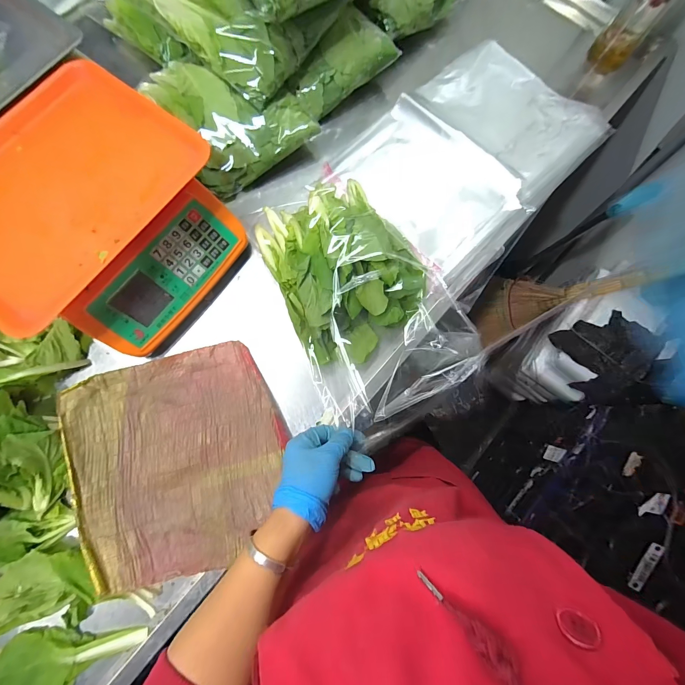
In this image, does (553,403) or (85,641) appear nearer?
(85,641)

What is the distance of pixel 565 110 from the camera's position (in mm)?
525

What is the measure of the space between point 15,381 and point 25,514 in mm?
163

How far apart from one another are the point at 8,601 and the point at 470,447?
1.19 m

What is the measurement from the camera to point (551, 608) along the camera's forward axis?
0.18 m

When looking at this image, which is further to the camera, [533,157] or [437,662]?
[533,157]

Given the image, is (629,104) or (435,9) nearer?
(435,9)

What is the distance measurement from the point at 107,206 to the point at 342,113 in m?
0.39

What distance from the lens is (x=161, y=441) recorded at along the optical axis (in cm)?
43.2

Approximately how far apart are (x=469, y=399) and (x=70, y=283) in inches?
46.58

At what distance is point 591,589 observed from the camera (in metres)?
0.18

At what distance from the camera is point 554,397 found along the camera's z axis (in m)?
0.96

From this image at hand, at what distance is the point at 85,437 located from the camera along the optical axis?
416mm

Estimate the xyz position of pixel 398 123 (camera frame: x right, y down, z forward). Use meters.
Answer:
(0.091, -0.356, 0.526)

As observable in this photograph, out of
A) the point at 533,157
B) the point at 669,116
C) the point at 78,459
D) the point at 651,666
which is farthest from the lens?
the point at 669,116

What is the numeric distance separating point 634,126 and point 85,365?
3.713ft

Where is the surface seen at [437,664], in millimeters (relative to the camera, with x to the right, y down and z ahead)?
(49, 165, 166)

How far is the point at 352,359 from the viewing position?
0.45m

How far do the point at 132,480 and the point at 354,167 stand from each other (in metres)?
0.55

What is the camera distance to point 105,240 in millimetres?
368

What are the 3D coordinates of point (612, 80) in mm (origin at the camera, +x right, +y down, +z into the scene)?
(512, -497, 614)

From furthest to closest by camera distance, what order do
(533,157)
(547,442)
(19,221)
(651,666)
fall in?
(547,442), (533,157), (19,221), (651,666)

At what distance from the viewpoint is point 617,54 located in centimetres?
55.6
